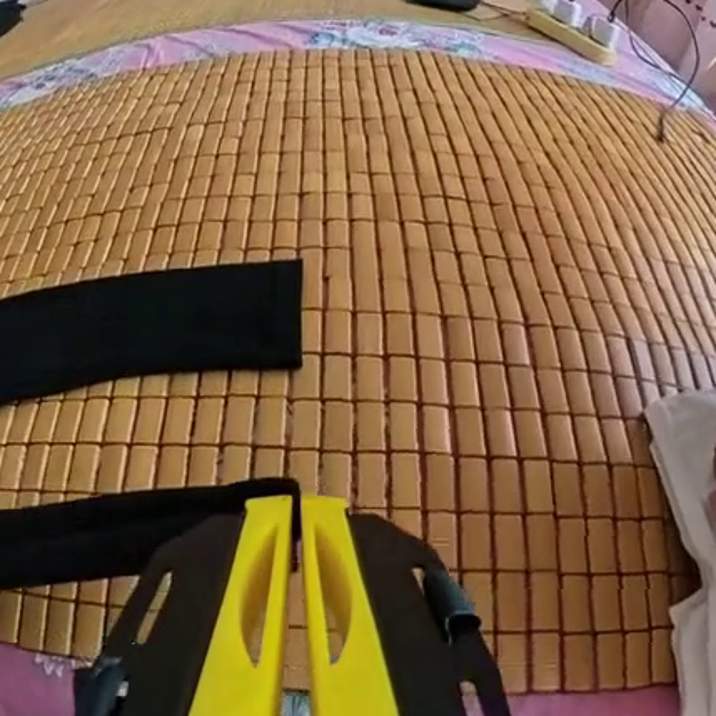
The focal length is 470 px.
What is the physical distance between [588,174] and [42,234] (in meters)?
0.699

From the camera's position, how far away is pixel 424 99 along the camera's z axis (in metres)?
0.662

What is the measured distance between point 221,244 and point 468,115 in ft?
1.334

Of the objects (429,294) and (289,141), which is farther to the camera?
(289,141)

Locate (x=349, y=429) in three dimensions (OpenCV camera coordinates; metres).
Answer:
(-0.006, 0.055, 0.367)

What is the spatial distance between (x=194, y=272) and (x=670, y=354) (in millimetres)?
480

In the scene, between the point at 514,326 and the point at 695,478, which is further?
the point at 514,326

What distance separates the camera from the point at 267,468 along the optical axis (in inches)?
13.62

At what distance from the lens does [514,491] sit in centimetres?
34.7

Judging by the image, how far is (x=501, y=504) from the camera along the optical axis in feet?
1.119

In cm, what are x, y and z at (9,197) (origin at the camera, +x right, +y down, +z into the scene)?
(-48.4, -27.2, 56.6)

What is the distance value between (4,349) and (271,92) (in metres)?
0.523

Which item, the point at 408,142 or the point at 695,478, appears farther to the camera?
the point at 408,142

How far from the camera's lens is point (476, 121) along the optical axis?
63.9 cm

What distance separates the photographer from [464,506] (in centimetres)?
33.9

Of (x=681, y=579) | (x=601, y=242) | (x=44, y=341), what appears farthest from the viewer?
(x=601, y=242)

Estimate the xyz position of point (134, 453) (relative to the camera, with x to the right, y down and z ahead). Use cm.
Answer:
(-18.2, 7.0, 34.8)

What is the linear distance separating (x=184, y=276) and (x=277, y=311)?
10.8 centimetres

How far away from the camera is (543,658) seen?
0.911 feet

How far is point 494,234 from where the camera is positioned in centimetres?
50.5

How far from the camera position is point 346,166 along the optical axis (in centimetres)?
56.5

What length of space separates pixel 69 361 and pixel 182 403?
0.419ft

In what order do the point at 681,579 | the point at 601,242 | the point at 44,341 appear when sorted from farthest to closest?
the point at 601,242
the point at 44,341
the point at 681,579
